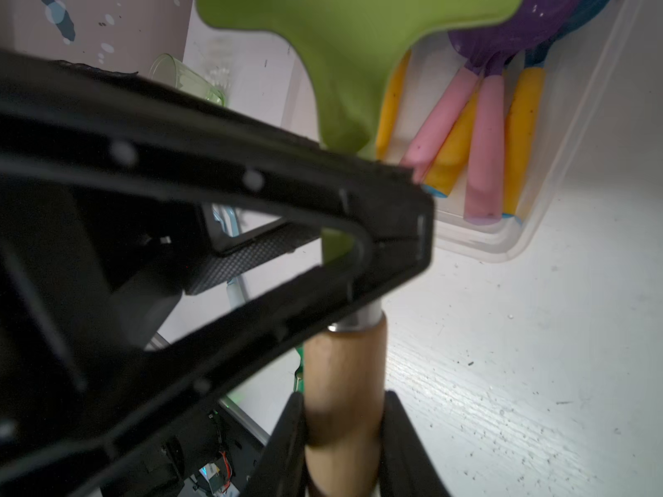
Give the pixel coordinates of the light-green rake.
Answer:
[350, 64]

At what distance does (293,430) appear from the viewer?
7.5 cm

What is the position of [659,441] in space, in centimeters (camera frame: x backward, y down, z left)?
(-18.4, 12.2, -22.3)

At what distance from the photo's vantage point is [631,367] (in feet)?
0.628

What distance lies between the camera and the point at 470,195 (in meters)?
0.211

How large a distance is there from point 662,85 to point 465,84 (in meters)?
0.126

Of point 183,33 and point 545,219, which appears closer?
point 545,219

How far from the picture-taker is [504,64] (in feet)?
0.685

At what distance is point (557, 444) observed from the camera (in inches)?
8.37

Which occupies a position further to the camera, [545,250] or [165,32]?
[165,32]

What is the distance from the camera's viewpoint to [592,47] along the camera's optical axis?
20.0 centimetres

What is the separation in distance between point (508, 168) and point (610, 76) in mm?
92

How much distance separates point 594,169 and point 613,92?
0.168ft

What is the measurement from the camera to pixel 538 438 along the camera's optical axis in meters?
0.219

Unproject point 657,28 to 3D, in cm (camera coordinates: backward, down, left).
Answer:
(-18.3, -14.0, -22.3)

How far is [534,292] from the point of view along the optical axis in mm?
220

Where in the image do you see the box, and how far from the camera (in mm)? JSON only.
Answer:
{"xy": [544, 194], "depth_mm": 216}

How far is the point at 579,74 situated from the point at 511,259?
0.455ft

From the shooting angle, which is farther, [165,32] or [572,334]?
[165,32]
